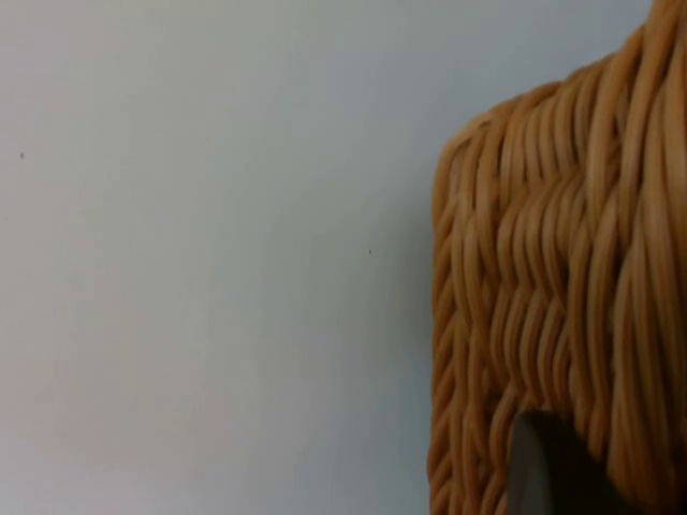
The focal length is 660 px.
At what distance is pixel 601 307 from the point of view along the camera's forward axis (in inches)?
3.98

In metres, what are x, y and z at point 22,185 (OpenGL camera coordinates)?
(-0.087, 0.023, -0.178)

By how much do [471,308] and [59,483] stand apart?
0.439 feet

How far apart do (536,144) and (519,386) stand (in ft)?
0.154

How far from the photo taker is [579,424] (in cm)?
10.5

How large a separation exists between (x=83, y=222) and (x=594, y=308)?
144 mm

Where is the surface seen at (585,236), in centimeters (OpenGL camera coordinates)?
(3.8, 0.5, -10.6)

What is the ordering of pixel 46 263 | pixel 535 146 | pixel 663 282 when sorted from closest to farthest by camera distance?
1. pixel 663 282
2. pixel 535 146
3. pixel 46 263

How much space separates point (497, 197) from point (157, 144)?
110 mm

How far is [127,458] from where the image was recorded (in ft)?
0.666

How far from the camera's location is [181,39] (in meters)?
0.201

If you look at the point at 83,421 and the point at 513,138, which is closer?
the point at 513,138

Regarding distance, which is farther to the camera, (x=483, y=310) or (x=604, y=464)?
(x=483, y=310)

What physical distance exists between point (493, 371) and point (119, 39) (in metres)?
0.142

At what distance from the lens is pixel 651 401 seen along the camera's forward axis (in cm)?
9.4

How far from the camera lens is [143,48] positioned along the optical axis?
7.75 inches

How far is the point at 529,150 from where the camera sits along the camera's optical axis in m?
0.129

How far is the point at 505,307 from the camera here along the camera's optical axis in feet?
0.426

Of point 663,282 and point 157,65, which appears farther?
point 157,65

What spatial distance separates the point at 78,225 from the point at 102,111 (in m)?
0.034

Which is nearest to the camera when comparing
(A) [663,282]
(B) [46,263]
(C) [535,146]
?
(A) [663,282]

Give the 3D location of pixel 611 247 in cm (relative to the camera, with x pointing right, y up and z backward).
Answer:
(4.0, 0.3, -10.0)

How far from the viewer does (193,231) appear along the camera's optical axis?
0.206 meters
